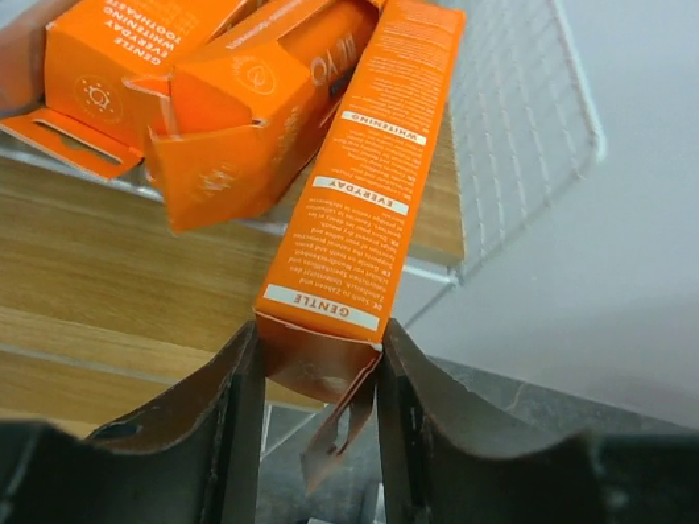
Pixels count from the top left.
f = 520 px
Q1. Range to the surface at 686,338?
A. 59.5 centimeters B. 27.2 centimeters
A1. A

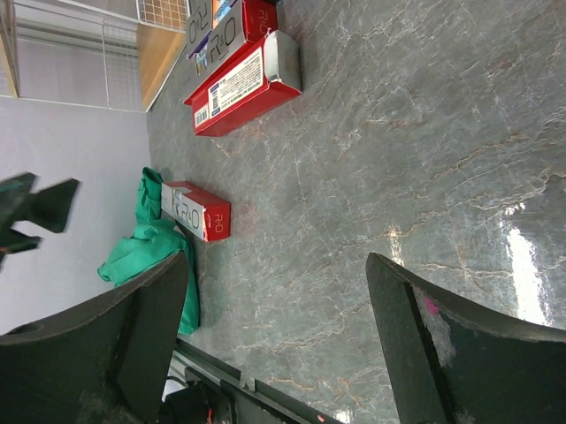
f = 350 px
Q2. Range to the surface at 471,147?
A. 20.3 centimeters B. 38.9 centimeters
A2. A

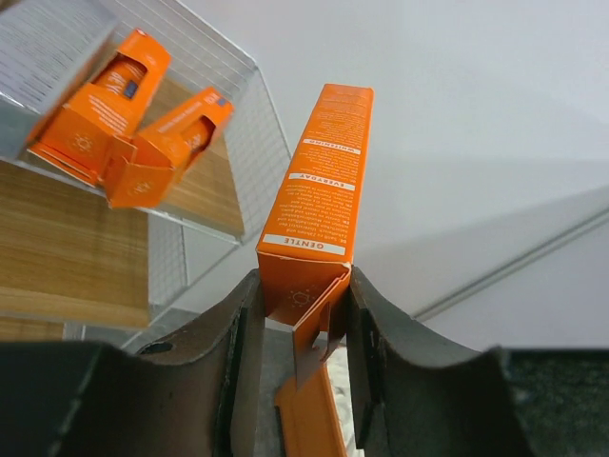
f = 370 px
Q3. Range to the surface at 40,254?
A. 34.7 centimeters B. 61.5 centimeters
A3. A

